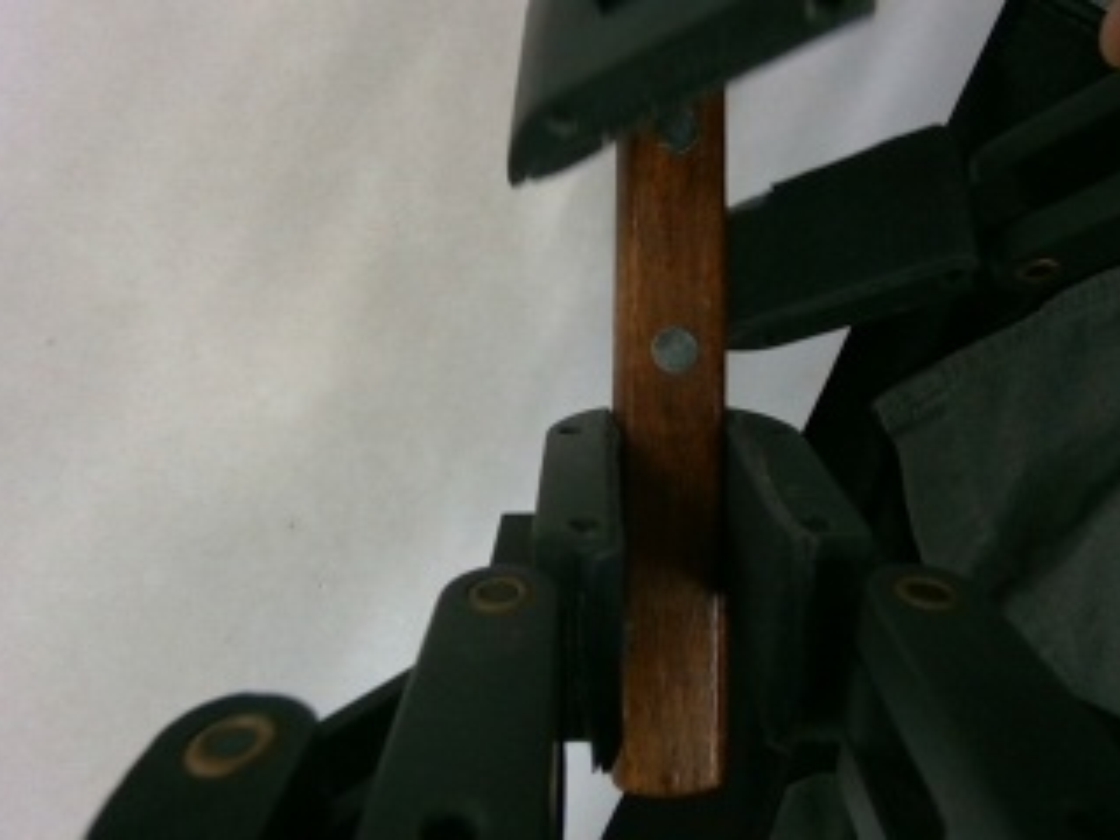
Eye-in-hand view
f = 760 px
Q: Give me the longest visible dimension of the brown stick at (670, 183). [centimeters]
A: 8cm
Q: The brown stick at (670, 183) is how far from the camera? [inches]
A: 3in
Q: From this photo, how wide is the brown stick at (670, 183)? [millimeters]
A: 11mm
